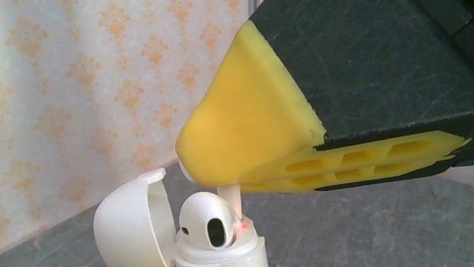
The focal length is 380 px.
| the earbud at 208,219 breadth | 1 cm |
